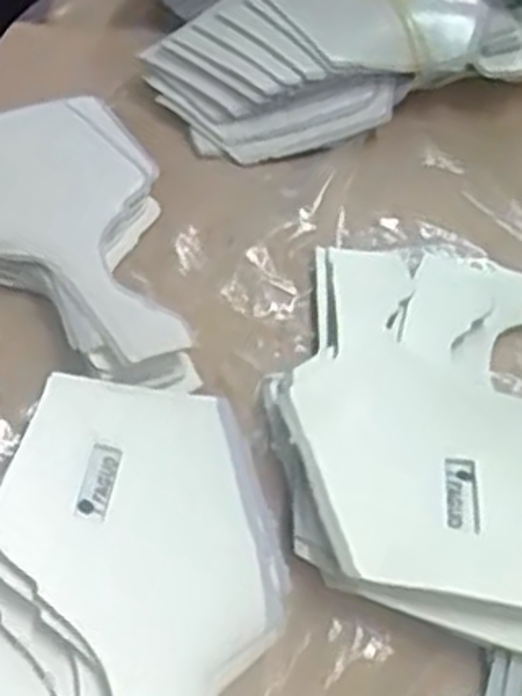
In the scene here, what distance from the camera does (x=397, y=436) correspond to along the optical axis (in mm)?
392

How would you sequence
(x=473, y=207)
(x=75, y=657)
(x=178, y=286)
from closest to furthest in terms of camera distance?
(x=75, y=657) < (x=178, y=286) < (x=473, y=207)

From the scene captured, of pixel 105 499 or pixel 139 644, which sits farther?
pixel 105 499

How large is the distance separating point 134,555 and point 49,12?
42.0 cm

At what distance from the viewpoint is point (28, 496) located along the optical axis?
35.7cm

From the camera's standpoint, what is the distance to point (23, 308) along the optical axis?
1.477 feet

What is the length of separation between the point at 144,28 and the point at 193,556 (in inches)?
16.39

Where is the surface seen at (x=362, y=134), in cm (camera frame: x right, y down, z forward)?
(5.6, -11.8, 57.1)

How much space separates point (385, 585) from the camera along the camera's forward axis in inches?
13.45

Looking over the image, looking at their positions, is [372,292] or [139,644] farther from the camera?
[372,292]

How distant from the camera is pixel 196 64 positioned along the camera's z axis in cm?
56.2

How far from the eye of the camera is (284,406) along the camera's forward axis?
0.406 metres

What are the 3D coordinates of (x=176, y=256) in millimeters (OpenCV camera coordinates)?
(-40, -44, 487)

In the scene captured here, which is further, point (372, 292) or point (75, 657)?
point (372, 292)

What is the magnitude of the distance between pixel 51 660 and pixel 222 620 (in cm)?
5.7

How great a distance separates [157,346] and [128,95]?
226 millimetres

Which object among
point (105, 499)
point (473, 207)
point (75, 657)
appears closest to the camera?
point (75, 657)

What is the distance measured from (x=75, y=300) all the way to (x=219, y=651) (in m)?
0.170

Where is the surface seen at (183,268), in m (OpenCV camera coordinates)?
(-0.037, -0.038, 0.483)

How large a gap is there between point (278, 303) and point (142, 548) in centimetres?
15.0

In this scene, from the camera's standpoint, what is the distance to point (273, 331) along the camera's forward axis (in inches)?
17.71

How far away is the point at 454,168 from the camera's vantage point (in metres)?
0.555

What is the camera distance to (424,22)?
1.926 ft
